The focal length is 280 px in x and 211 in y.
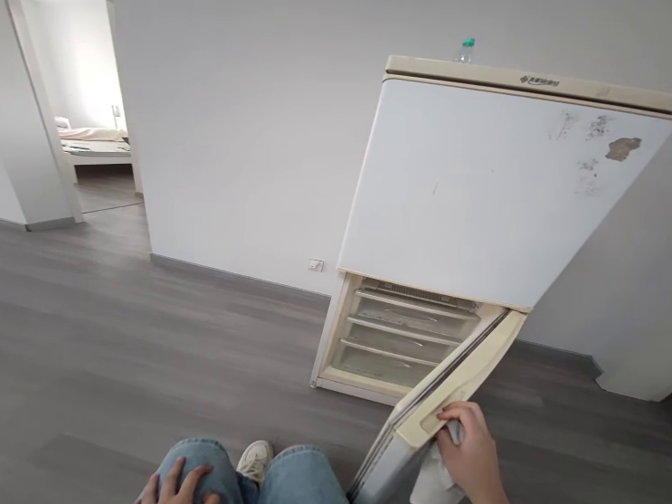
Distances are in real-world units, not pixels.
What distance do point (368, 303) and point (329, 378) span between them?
51.3cm

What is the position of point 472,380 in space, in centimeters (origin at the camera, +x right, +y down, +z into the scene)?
(23.3, 28.8, 47.1)

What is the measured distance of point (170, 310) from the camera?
1.723m

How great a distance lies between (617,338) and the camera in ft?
4.348

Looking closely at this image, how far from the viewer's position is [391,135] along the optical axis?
519 millimetres

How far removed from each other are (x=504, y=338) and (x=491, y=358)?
91 millimetres

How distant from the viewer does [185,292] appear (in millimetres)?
1854

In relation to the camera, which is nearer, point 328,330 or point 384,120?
point 384,120

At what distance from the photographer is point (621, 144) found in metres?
0.422

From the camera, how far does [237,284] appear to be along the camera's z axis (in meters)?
1.850

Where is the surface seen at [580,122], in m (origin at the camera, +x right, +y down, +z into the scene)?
(0.414, -0.292, 0.417)

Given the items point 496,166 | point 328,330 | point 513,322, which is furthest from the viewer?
point 328,330

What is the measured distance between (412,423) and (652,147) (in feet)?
2.316

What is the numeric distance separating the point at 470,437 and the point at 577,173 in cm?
58.6

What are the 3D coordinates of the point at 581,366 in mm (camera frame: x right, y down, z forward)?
(1334, 828, 1434)

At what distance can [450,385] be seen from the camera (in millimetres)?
452

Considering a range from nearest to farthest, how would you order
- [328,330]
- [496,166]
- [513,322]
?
1. [496,166]
2. [513,322]
3. [328,330]

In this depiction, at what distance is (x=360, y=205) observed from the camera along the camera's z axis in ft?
2.071

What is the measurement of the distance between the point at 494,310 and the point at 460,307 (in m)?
0.099

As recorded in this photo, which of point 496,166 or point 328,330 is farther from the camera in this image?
point 328,330

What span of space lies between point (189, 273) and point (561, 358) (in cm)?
231.4

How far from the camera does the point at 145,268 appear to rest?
2.034 meters

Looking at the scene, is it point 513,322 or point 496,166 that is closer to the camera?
point 496,166
